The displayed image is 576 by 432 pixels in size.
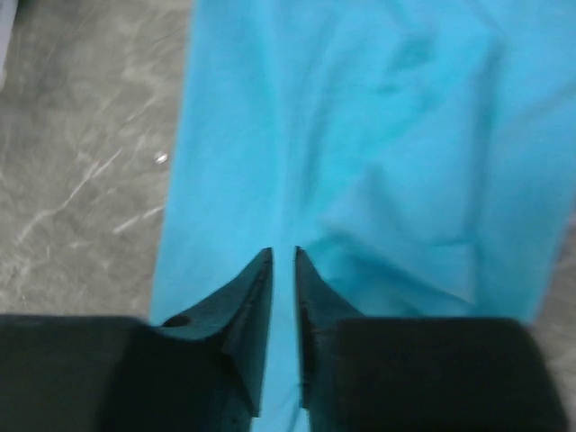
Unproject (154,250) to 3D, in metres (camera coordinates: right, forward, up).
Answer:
(-0.095, 0.237, -0.024)

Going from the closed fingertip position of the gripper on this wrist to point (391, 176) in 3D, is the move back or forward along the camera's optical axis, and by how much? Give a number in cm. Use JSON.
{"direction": "forward", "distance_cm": 2.2}

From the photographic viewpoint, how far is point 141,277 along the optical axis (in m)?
0.243

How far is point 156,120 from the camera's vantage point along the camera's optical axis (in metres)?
0.227

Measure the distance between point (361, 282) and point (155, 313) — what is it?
14.2 cm

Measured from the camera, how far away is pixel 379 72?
0.170 metres

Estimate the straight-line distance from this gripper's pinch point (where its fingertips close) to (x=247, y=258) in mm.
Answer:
61

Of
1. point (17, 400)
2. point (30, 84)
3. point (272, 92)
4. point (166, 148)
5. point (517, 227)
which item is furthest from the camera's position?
point (30, 84)

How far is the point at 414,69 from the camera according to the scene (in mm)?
166

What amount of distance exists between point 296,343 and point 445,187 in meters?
0.116

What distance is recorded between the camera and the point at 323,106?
0.593 feet

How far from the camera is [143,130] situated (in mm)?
231

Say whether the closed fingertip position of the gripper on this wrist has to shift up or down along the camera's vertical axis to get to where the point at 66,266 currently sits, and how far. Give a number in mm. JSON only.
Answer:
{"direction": "down", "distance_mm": 21}

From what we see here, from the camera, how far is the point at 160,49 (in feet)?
0.727

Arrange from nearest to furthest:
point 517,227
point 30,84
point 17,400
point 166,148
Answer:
point 17,400 → point 517,227 → point 166,148 → point 30,84

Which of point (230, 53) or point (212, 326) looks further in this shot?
point (230, 53)

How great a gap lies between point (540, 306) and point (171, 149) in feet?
0.727

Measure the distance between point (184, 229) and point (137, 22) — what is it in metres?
0.138

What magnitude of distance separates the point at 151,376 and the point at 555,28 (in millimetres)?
192

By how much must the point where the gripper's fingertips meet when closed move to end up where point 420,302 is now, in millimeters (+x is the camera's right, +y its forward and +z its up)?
(63, 14, -22)

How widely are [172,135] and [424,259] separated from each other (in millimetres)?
167

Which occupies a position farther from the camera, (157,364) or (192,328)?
(192,328)

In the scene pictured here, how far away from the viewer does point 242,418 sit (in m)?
0.080

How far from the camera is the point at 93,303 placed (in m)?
0.261

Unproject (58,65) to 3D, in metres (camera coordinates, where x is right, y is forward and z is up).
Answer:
(-0.169, 0.250, 0.107)

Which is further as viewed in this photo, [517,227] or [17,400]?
[517,227]

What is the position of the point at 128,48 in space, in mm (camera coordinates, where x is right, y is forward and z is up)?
(-109, 229, 109)
